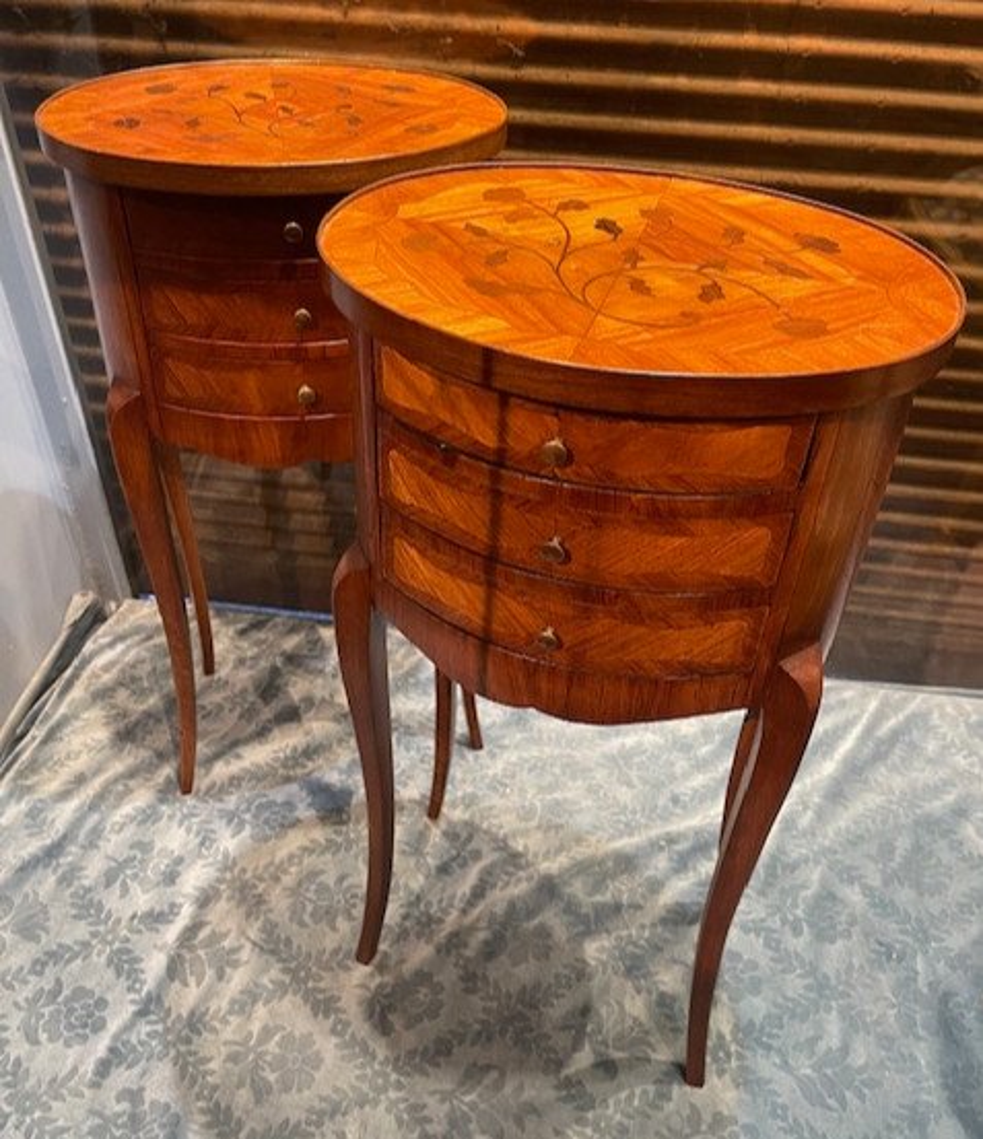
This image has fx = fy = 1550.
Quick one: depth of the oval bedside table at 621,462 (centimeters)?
107.4

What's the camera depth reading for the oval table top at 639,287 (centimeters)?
115.0

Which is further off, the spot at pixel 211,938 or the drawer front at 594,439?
spot at pixel 211,938

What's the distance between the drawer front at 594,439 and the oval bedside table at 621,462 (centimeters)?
2.5

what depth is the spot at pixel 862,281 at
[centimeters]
116.4

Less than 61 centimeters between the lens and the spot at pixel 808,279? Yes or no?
No.

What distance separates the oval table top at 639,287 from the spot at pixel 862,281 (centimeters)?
16.9

